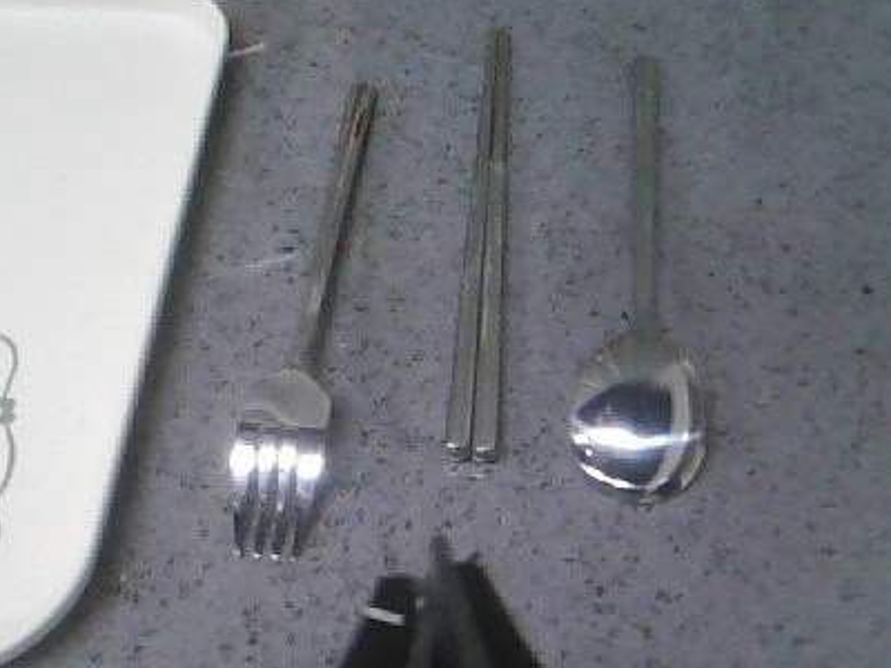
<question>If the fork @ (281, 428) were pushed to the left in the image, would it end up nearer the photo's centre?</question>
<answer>no</answer>
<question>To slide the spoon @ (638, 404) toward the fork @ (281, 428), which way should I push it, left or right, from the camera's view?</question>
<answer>left</answer>
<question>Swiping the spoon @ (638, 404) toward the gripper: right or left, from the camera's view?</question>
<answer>left</answer>
